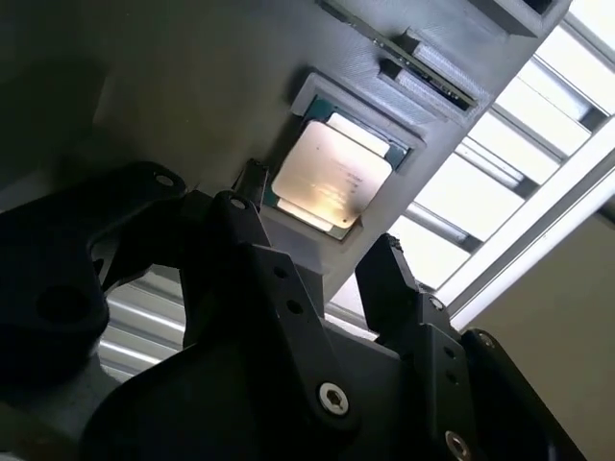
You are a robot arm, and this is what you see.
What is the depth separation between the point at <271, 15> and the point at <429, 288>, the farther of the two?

Approx. 0.083 m

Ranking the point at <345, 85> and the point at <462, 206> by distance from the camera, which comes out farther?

The point at <462, 206>

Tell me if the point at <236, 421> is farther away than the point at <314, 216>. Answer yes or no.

No

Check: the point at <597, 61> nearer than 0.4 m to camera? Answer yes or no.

Yes

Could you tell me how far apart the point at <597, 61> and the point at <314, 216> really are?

Approx. 0.137 m

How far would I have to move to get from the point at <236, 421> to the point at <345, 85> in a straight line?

Approx. 0.134 m

